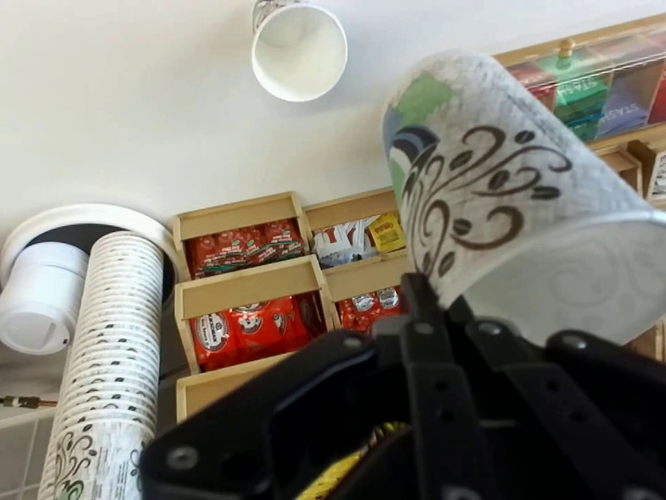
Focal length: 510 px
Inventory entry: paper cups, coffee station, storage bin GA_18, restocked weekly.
Estimate how far from the lens the surface at (218, 312) is. I need it in centimeters.
Answer:
Roughly 57.3 cm from the viewpoint.
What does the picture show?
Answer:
A black gripper holds a patterned paper cup near wooden compartments of red packets, with a stack of cups to the left and another cup above.
please estimate depth for the patterned paper coffee cup at (475, 153)
I need it in centimeters.
Answer:
The patterned paper coffee cup at (475, 153) sits about 15.4 cm away.
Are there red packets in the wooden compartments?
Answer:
Yes, there are red packets in them.
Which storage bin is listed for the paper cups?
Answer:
Bin GA_18
